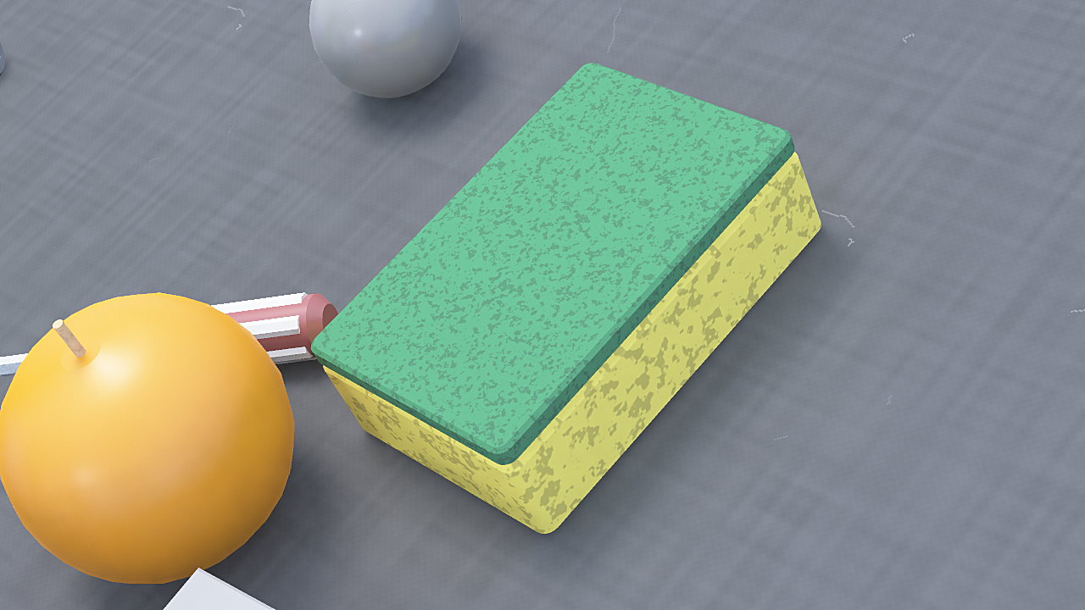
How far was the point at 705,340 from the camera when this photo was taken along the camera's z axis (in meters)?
0.45

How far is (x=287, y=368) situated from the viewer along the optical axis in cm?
49.7

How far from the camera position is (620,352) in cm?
42.5

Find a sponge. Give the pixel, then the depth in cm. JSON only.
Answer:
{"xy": [570, 290], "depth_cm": 43.2}

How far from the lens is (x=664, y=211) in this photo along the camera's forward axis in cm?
43.9

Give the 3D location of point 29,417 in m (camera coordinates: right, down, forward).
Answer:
(-0.113, 0.025, 0.426)

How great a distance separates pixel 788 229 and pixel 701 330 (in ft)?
0.11

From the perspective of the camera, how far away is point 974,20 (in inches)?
19.49

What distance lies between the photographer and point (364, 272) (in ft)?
1.68

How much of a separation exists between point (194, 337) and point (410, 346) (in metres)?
0.05

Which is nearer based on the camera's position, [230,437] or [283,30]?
[230,437]

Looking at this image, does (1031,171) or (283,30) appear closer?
(1031,171)

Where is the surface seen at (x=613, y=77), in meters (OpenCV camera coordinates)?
(0.017, -0.056, 0.477)

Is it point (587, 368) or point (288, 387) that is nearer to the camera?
point (587, 368)

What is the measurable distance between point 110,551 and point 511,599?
8.9 cm

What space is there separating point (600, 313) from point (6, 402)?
136 millimetres

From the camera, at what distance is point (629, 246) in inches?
17.13

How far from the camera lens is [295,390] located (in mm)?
490
